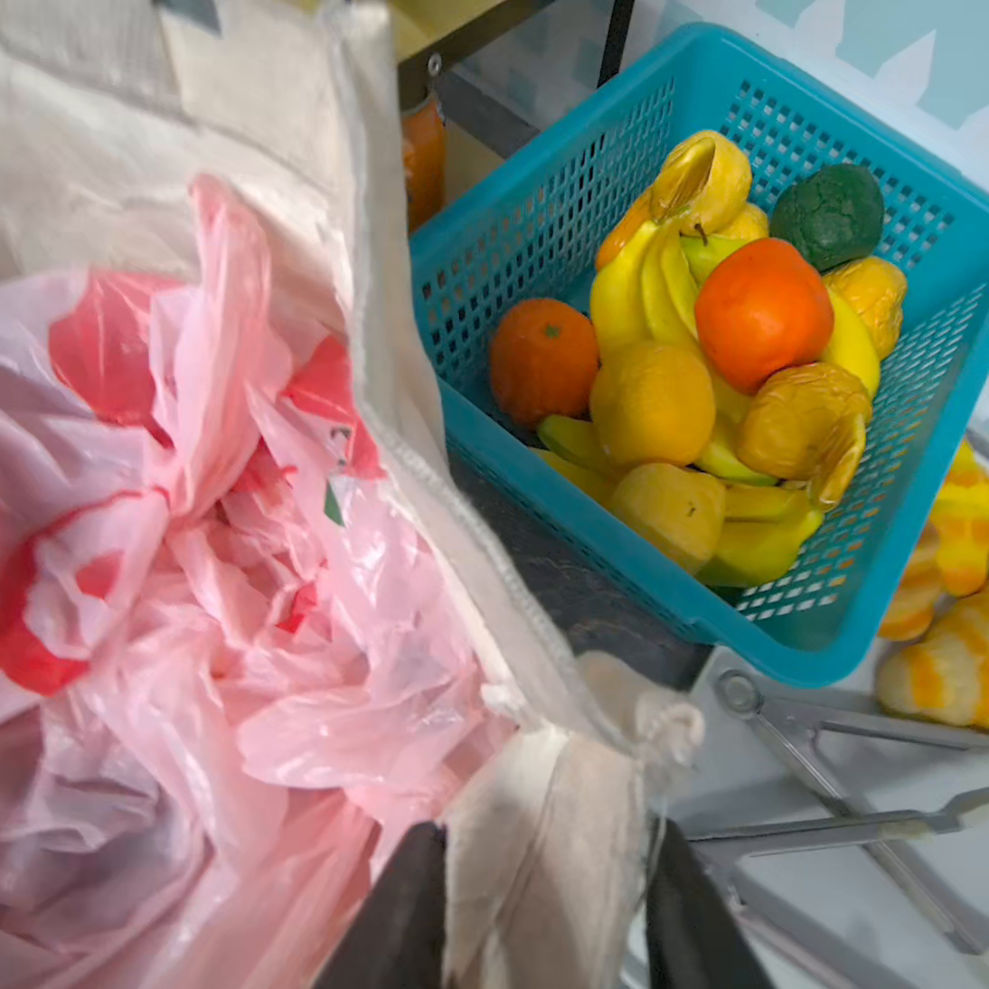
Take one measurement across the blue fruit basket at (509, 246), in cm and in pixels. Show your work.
True size: about 26.3 cm
Opposite edges: (479, 185), (941, 481)
Size in pixels = sqrt((941 - 479)^2 + (481 - 185)^2) = 549 px
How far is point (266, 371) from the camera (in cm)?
16.2
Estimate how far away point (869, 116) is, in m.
0.40
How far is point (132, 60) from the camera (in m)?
0.12
